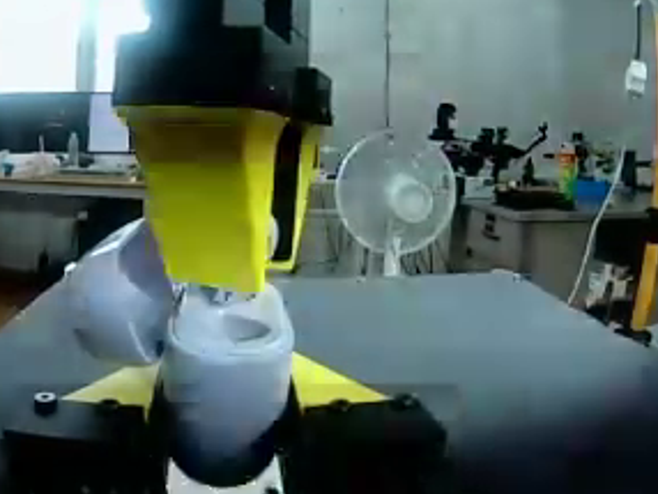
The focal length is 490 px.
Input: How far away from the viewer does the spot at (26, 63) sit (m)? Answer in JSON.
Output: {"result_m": 2.427}
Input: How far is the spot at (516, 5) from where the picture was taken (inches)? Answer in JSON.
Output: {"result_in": 106.8}
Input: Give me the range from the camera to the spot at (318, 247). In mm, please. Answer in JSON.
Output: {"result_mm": 2759}
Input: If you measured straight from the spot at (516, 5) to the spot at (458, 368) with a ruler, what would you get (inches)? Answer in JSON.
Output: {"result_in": 118.7}
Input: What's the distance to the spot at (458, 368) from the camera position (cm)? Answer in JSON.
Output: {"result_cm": 43.9}
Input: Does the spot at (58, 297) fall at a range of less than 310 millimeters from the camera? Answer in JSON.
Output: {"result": false}
